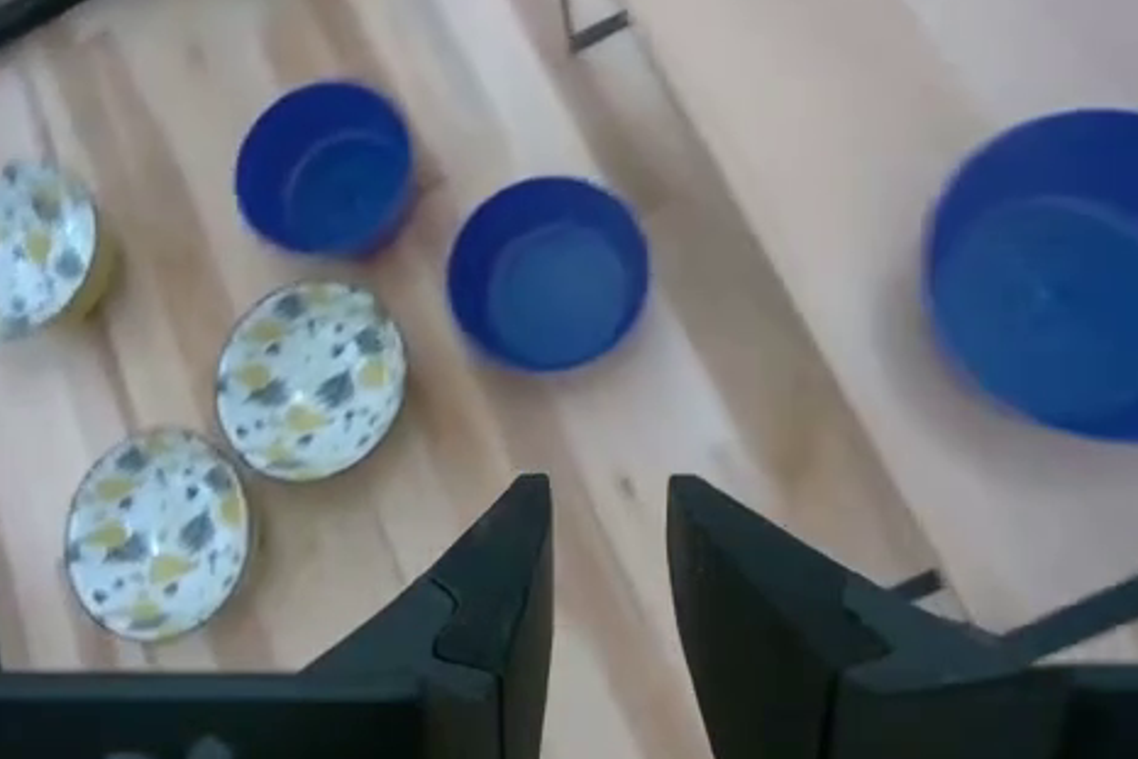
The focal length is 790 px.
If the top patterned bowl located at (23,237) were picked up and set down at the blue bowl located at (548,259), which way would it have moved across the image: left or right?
right
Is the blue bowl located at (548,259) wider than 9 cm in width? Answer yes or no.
Yes.
